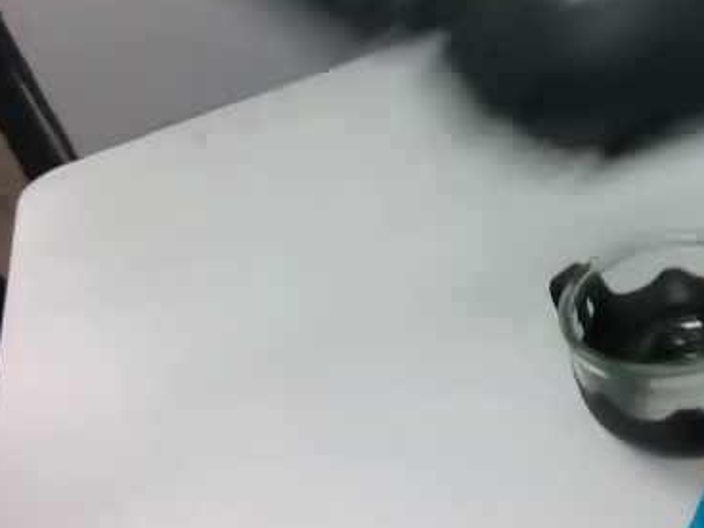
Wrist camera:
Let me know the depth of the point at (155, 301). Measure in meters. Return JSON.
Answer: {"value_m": 0.568}
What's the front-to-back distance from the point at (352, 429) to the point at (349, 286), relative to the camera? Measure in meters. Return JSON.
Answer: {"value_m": 0.076}
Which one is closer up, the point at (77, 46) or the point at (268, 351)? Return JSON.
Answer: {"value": "point at (268, 351)"}
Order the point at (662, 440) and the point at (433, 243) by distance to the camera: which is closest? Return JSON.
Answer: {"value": "point at (662, 440)"}
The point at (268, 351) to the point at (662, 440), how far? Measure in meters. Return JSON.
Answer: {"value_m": 0.193}
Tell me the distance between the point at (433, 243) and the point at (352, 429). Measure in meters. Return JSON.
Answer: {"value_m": 0.115}
